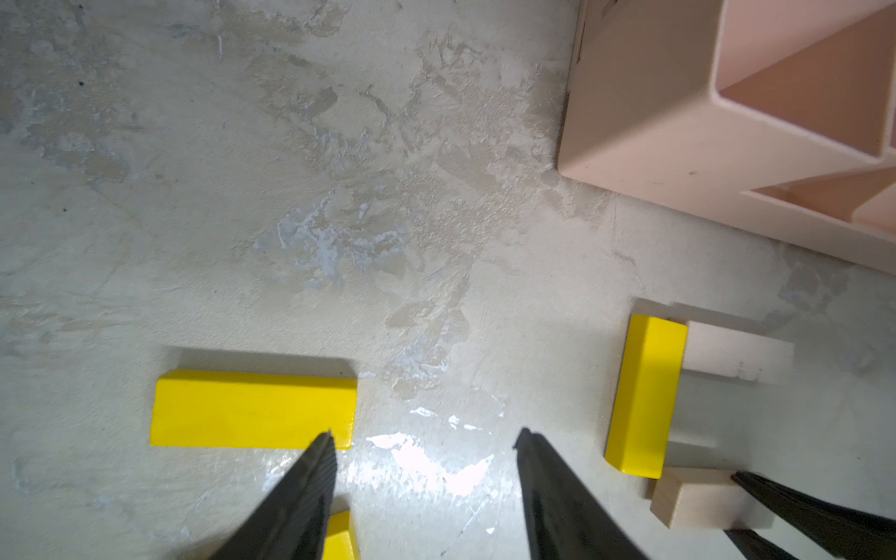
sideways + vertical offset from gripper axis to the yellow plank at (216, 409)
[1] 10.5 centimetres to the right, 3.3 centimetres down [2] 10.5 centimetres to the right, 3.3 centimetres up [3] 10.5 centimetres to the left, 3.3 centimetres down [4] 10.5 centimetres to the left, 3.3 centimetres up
3

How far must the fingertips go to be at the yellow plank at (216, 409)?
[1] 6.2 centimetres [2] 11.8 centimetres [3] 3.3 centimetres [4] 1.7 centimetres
2

